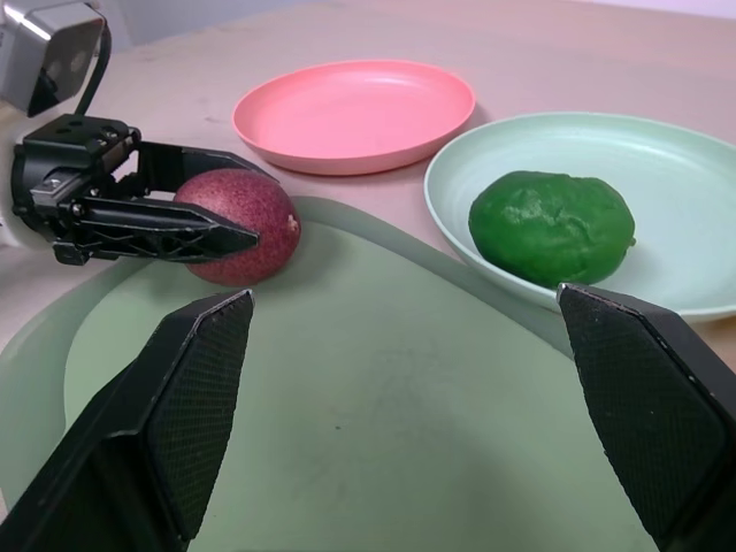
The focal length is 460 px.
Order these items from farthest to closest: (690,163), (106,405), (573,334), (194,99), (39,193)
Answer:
(194,99) → (690,163) → (39,193) → (573,334) → (106,405)

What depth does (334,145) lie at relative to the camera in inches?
14.24

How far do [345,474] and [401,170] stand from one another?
21.8 centimetres

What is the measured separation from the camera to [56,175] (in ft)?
0.635

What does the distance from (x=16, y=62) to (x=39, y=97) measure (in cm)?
1.5

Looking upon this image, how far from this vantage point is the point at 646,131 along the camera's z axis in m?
0.297

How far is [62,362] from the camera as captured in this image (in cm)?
21.8

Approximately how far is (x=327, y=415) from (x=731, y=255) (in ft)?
0.708

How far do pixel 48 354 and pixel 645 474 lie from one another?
24.9 cm

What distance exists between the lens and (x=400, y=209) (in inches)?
11.30

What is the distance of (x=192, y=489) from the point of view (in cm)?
6.9

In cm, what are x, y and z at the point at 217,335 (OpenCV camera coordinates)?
(-2.6, 1.1, 8.2)

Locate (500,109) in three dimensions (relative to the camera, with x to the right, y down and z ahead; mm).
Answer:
(121, -145, 393)

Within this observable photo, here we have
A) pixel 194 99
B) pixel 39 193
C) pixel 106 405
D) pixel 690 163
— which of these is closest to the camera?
pixel 106 405

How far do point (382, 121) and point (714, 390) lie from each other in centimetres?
36.0

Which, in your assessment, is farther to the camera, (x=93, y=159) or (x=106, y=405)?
(x=93, y=159)

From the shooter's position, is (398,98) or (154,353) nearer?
(154,353)

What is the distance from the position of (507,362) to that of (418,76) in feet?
1.106

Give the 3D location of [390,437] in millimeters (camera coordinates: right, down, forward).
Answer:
(11, 63, 175)

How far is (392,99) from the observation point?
41.9 centimetres

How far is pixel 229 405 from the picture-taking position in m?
0.086

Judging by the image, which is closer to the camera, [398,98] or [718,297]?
[718,297]

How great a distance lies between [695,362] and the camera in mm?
65
